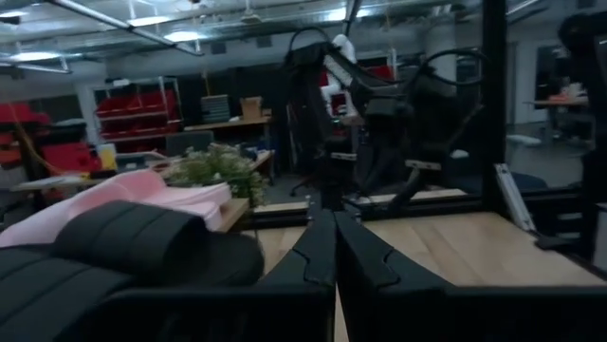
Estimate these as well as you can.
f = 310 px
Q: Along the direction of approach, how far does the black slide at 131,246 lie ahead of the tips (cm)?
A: About 7.6 centimetres.
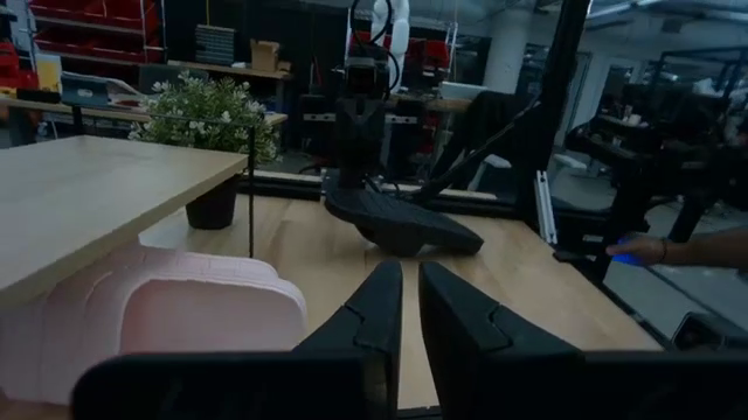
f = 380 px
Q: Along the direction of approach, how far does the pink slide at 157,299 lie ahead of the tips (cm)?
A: About 14.4 centimetres.
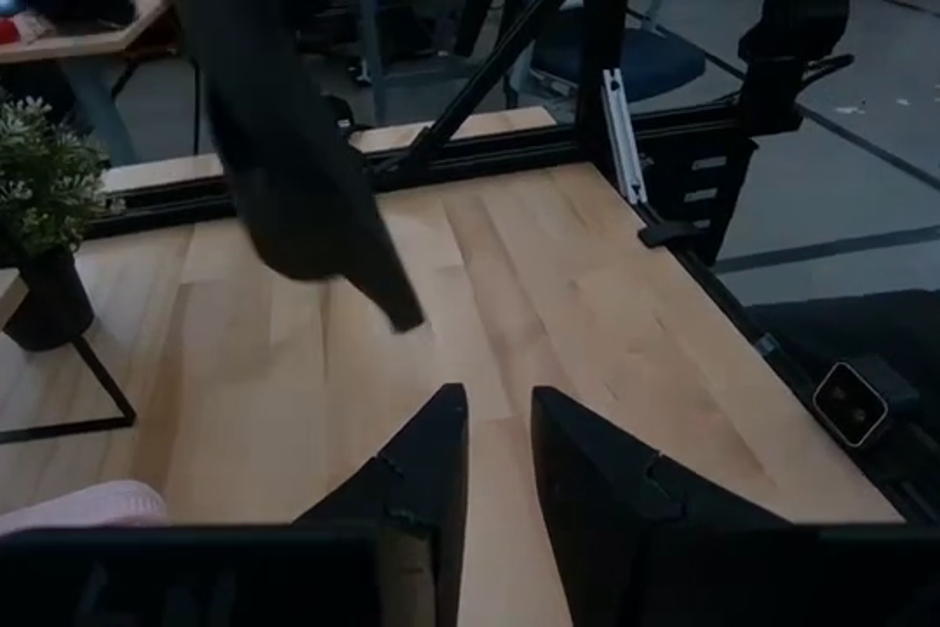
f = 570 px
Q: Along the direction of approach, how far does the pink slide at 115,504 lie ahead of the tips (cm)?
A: About 14.5 centimetres.
